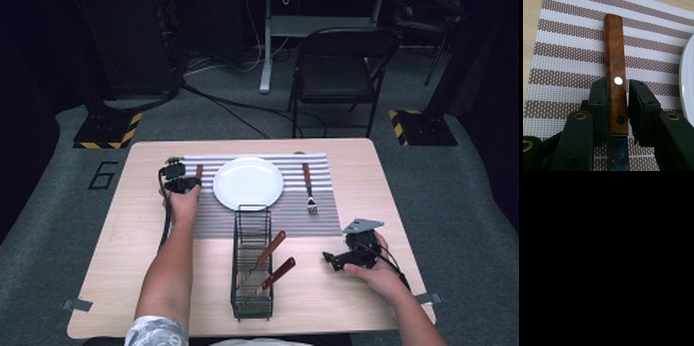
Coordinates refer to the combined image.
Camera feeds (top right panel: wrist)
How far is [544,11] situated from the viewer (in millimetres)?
125

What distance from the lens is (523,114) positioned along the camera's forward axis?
0.09m

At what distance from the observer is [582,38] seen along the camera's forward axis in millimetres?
127

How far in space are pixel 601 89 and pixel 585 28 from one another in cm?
7.1

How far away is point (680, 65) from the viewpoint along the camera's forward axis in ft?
0.41

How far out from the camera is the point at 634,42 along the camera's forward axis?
143mm

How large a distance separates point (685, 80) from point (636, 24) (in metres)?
0.07

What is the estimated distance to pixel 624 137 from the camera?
0.09m

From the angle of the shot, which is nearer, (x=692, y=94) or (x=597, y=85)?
(x=597, y=85)

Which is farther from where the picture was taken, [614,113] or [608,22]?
[608,22]

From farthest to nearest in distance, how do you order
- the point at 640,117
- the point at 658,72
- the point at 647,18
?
the point at 647,18
the point at 658,72
the point at 640,117

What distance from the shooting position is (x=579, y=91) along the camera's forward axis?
10.9 centimetres

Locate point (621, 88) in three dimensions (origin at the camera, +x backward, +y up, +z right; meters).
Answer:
(-0.094, -0.001, 0.008)

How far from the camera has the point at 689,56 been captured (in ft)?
0.44

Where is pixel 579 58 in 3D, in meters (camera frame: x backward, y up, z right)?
(-0.119, 0.021, -0.022)

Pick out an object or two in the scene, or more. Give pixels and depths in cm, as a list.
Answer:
- wooden-handled knife (615, 60): 10.0 cm

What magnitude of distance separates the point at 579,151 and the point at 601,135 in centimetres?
2.5

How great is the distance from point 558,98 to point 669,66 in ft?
0.34
